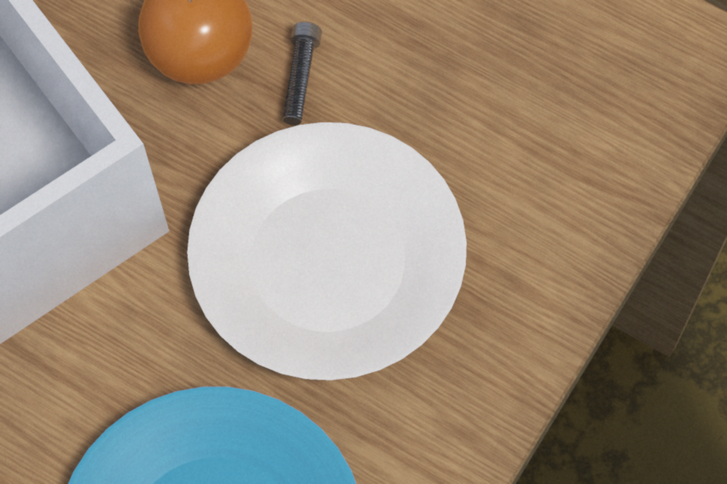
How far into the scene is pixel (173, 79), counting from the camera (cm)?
107.4 centimetres

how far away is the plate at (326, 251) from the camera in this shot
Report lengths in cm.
102.4 centimetres

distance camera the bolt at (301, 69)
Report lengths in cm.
105.9 centimetres

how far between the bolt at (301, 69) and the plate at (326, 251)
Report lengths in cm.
11.8 centimetres

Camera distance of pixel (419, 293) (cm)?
100.6 centimetres

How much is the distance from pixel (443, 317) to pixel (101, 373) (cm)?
20.0 centimetres

